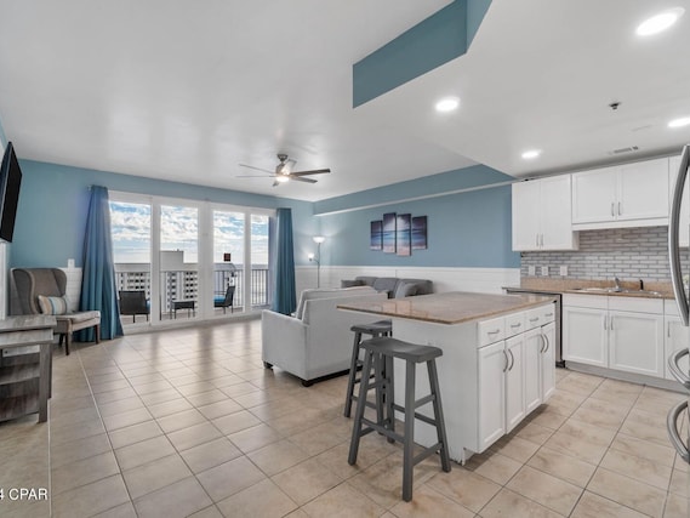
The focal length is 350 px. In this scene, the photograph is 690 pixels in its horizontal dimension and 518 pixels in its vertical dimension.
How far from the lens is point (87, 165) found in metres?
5.44

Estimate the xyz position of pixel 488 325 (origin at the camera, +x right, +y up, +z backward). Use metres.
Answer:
(0.86, -0.40, -2.11)

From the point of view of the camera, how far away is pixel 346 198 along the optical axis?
25.4ft

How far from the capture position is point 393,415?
2.31 meters

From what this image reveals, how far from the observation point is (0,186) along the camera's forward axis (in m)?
2.70

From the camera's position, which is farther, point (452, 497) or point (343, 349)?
point (343, 349)

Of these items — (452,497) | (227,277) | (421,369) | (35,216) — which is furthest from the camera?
(227,277)

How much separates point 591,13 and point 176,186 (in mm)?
6451

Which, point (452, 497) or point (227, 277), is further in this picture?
point (227, 277)

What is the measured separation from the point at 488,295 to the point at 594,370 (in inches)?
70.6

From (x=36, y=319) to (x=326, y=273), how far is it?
5724 millimetres

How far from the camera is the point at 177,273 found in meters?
7.02

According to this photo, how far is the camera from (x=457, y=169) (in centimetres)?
558

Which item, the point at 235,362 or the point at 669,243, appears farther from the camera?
the point at 235,362

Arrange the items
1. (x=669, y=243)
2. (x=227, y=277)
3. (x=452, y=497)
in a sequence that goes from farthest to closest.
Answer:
(x=227, y=277)
(x=452, y=497)
(x=669, y=243)

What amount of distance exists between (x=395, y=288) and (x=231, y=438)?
451 centimetres

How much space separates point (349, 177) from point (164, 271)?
3.95 metres

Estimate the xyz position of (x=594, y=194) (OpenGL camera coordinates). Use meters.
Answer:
(2.82, 0.72, -3.94)

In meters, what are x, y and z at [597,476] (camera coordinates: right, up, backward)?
(1.47, -1.27, -2.04)

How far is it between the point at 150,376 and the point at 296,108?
10.5ft

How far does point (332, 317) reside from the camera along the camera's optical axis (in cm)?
359

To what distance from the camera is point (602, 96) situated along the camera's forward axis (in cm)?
248

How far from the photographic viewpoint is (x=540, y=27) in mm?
1749
